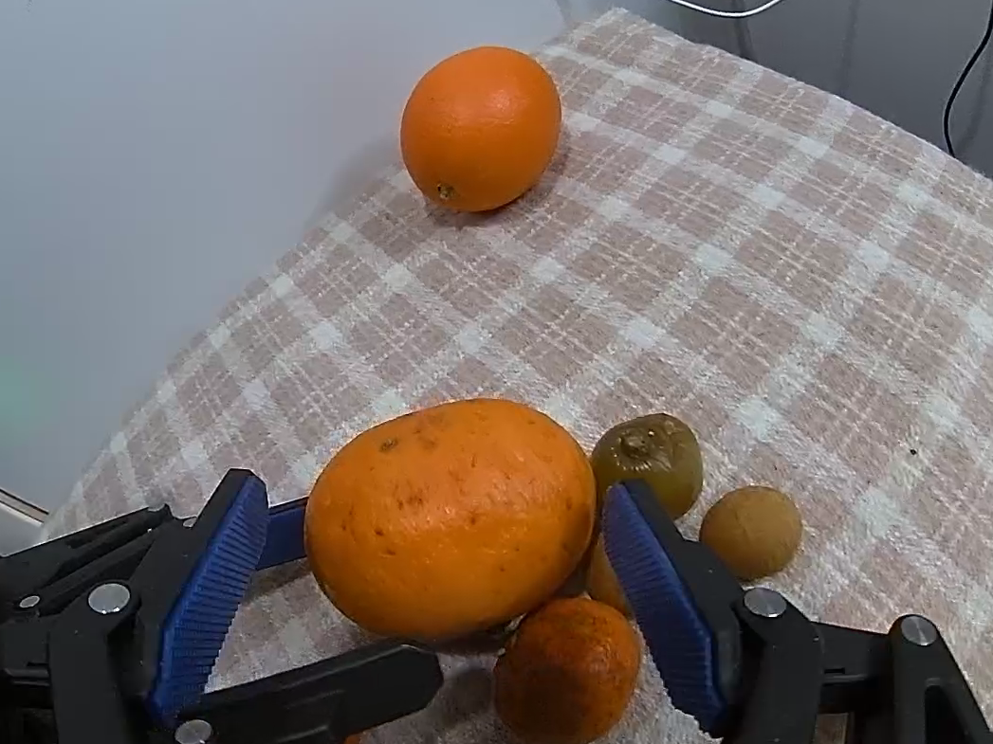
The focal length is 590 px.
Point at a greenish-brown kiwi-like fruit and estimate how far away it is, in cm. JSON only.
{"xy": [646, 463], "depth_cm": 13.9}
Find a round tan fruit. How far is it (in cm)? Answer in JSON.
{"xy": [750, 528], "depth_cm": 12.4}
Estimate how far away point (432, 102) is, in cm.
21.9
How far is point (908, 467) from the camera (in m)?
0.124
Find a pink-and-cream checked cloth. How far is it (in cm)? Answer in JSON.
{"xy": [801, 265], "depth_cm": 17.3}
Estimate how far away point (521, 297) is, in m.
0.217
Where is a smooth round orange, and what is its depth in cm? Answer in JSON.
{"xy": [480, 129], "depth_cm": 21.3}
